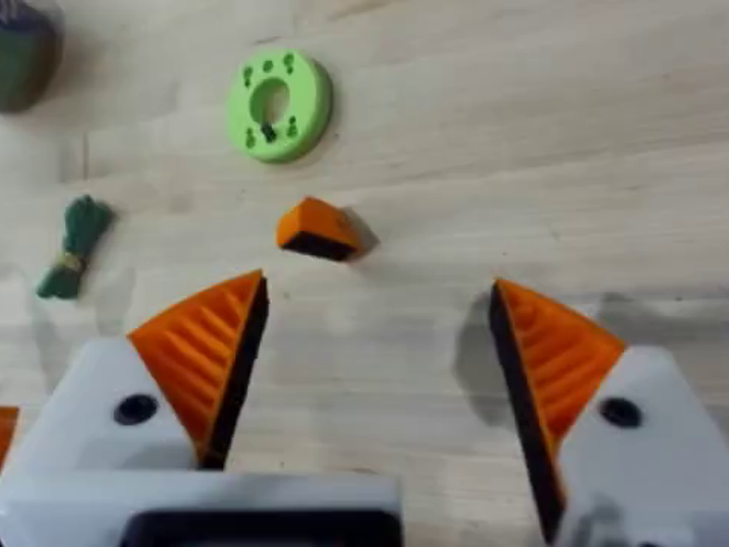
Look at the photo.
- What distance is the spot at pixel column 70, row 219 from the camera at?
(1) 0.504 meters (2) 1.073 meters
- (1) 0.504 meters
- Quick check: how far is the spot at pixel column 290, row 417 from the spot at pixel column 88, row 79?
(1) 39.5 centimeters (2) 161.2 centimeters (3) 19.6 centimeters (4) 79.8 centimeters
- (1) 39.5 centimeters
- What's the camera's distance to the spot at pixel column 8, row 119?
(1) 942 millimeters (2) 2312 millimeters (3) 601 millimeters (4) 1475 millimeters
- (3) 601 millimeters
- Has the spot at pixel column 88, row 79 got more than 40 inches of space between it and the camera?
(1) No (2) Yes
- (1) No
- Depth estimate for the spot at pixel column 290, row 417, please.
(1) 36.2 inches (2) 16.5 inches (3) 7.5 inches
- (2) 16.5 inches
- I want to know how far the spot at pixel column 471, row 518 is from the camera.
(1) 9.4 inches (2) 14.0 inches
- (2) 14.0 inches
